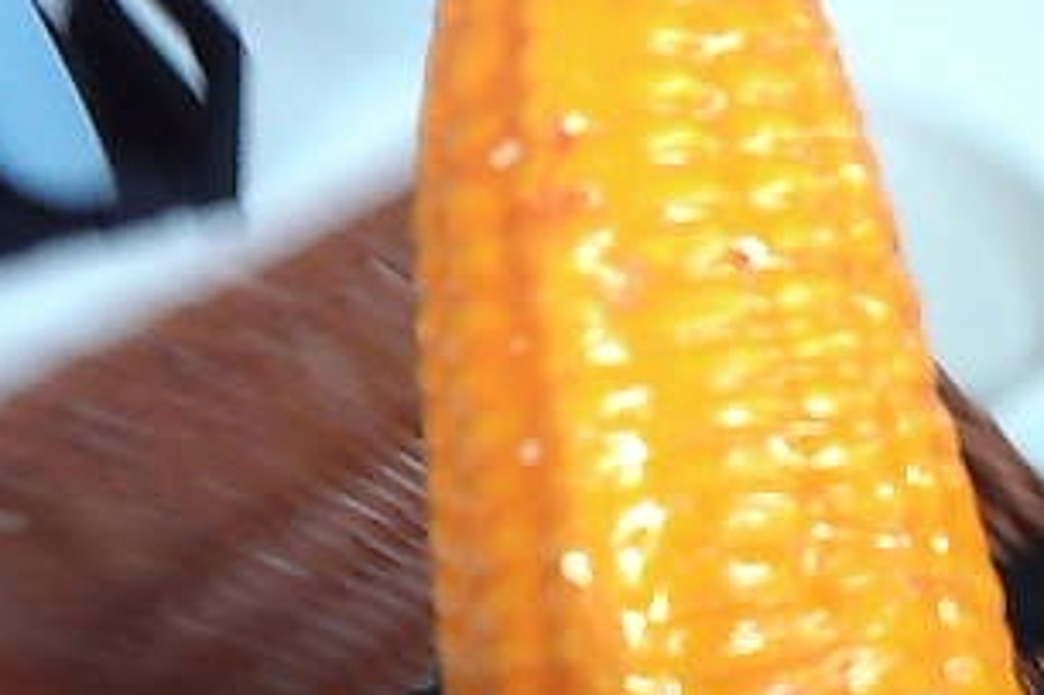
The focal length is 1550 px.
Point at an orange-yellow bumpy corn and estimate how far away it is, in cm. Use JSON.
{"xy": [713, 552], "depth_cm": 10.9}
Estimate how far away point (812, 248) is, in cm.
12.1
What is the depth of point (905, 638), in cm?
11.2
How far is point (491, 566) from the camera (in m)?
0.114
